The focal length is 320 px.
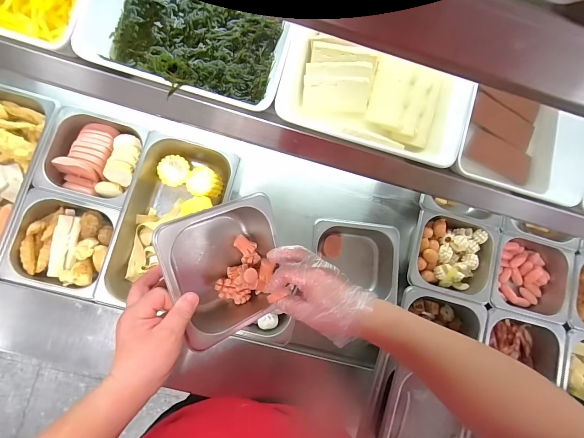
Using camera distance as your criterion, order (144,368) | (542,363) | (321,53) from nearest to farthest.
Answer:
(144,368)
(321,53)
(542,363)

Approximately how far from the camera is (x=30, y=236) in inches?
22.24

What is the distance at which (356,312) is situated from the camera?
366 mm

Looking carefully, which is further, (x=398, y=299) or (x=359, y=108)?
(x=398, y=299)

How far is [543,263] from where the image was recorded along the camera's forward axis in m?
0.72

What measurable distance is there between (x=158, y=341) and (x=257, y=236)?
202 mm

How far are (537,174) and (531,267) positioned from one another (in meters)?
0.41

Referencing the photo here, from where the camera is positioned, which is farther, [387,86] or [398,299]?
[398,299]

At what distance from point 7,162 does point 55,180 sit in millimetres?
118

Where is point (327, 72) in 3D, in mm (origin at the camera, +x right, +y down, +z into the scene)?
(40, -165, 362)

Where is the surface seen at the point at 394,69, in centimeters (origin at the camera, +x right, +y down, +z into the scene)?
(12.4, -18.0, 38.5)

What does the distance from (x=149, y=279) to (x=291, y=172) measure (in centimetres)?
47.0

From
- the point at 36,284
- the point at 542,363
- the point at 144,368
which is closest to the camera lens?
the point at 144,368

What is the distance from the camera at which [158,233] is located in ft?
1.20

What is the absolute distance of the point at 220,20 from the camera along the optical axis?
36.1 cm

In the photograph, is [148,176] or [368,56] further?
[148,176]

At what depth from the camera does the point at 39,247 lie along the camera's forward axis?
1.895 feet

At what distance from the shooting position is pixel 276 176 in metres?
0.80

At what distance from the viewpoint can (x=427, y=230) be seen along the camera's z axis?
659 mm

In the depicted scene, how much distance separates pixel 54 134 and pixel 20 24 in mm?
299

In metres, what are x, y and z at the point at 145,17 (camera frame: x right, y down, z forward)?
(-0.163, -0.223, 0.354)

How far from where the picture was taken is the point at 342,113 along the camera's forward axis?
0.39m

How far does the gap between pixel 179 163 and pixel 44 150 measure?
0.756ft
